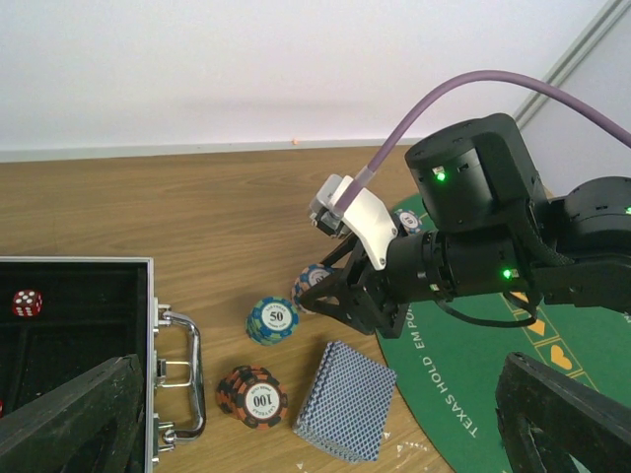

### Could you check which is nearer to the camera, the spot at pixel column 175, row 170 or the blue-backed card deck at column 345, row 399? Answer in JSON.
{"estimate": "blue-backed card deck at column 345, row 399"}

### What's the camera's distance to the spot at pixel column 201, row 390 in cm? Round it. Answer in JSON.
{"estimate_cm": 31}

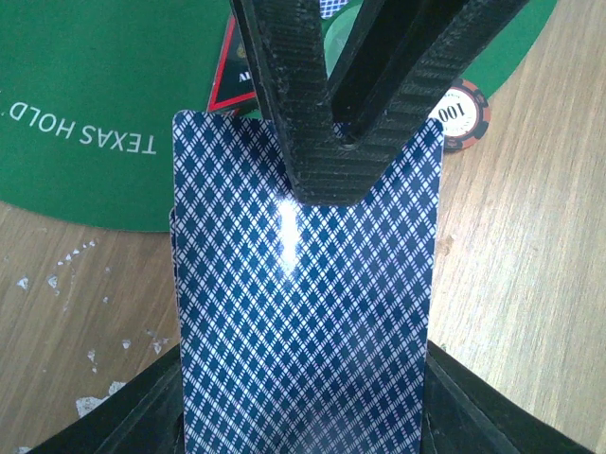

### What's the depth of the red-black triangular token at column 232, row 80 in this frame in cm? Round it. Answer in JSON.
{"estimate_cm": 19}

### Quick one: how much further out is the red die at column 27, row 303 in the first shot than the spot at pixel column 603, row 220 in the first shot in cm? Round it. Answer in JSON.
{"estimate_cm": 8}

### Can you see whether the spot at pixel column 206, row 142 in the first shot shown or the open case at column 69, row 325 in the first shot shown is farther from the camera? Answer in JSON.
{"estimate": "spot at pixel column 206, row 142 in the first shot shown"}

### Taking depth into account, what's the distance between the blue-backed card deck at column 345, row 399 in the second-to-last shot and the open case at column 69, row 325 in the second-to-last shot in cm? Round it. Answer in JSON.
{"estimate_cm": 23}

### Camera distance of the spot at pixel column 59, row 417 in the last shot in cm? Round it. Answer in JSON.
{"estimate_cm": 18}

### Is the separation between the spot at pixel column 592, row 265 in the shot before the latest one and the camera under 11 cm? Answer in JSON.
{"estimate": false}

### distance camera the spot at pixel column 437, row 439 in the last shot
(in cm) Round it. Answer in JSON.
{"estimate_cm": 8}

